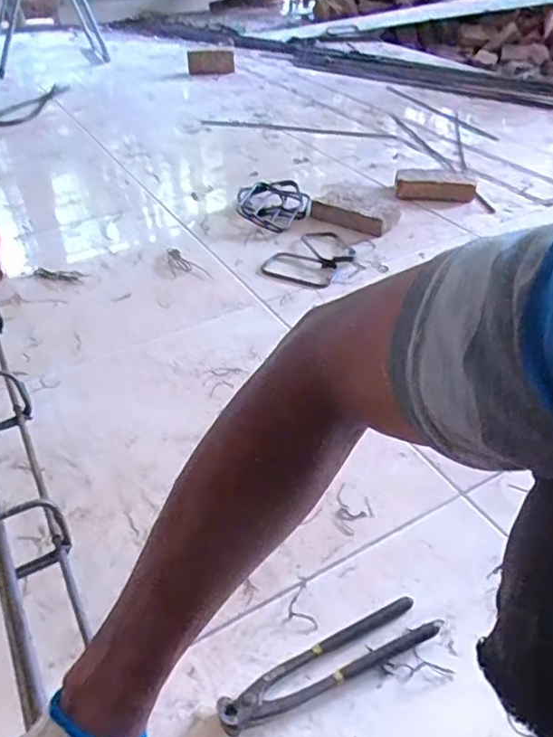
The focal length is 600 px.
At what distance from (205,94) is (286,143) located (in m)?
0.392

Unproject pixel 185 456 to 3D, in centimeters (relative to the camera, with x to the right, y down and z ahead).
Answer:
(-12.0, 11.7, 79.5)

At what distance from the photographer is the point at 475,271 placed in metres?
0.242

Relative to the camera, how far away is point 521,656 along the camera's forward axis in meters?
0.196

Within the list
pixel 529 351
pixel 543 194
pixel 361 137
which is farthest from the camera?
pixel 361 137

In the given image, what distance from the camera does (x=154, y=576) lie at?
0.359 m

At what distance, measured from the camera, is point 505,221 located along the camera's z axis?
130.7 centimetres

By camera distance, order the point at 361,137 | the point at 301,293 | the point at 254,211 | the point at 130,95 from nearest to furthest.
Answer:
the point at 301,293, the point at 254,211, the point at 361,137, the point at 130,95

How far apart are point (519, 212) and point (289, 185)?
0.518 m

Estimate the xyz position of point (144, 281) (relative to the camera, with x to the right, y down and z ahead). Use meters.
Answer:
(-0.239, -0.157, 1.083)

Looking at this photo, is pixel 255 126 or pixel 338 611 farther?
pixel 255 126

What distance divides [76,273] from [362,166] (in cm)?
75.4

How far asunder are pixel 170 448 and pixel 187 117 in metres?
1.179

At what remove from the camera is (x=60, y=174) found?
1449 millimetres

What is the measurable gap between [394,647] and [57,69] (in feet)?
6.826

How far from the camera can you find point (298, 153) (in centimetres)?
151.0

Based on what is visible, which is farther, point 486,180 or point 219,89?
point 219,89

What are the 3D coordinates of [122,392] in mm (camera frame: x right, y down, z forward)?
(-223, 35, 869)

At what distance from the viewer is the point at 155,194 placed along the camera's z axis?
1.326 metres

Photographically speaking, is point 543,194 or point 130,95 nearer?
point 543,194

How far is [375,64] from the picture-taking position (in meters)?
2.051

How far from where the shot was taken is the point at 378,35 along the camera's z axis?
2.191 m

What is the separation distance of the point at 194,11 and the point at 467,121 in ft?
4.085
